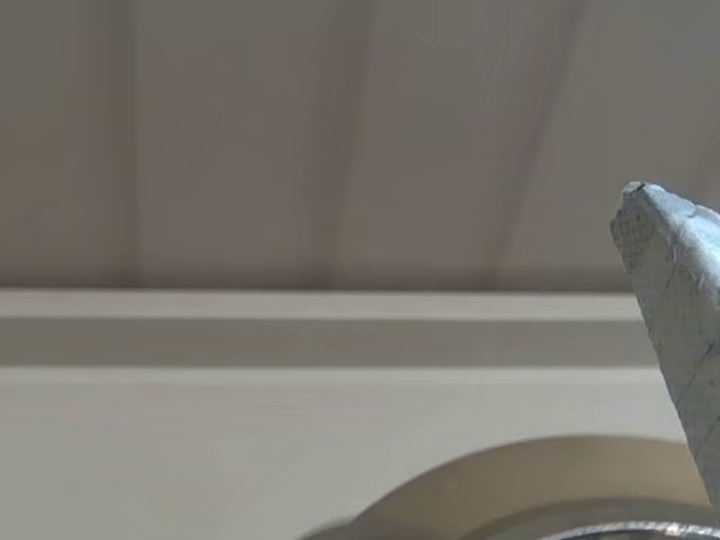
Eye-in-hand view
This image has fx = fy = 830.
the spot at pixel (222, 341) camera range (inches):
13.9
the spot at pixel (92, 47) z-depth (inches):
11.5
camera-to-spot at pixel (224, 256) distance (inches):
14.1
the spot at pixel (180, 142) distance from viewpoint (inches):
12.6
camera depth of the spot at pixel (57, 163) (inches):
12.5
viewer distance to the spot at pixel (405, 513) (inches):
11.8
